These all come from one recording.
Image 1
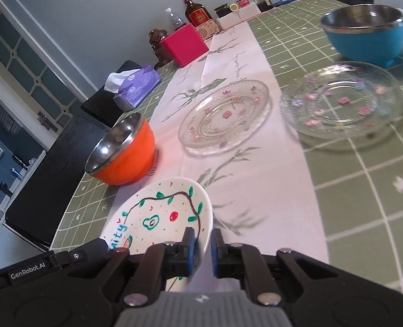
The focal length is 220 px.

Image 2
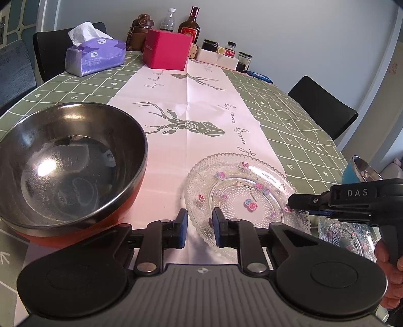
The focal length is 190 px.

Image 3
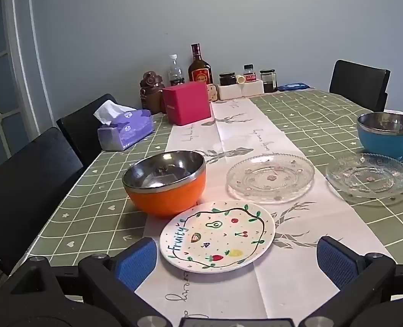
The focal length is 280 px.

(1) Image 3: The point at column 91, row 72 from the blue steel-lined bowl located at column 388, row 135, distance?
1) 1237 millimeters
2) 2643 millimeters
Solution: 1
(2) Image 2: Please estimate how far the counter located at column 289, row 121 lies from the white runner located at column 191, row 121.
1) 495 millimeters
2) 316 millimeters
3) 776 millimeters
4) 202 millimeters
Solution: 2
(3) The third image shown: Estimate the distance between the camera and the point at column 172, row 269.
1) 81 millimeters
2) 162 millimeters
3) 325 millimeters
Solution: 3
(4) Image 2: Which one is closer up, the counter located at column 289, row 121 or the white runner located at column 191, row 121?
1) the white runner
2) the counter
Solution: 1
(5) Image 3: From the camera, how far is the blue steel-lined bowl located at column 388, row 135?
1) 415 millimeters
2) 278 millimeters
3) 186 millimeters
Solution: 1
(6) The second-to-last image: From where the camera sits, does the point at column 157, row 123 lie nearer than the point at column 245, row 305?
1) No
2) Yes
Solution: 1
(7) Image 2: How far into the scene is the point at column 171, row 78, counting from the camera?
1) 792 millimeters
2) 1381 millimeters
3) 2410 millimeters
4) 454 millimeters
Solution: 4
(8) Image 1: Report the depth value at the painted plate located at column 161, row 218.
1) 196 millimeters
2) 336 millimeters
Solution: 1
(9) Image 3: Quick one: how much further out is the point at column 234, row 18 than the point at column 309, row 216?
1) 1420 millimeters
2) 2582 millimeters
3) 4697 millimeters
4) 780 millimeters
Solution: 4
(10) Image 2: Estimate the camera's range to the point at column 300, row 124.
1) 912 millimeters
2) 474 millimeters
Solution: 2
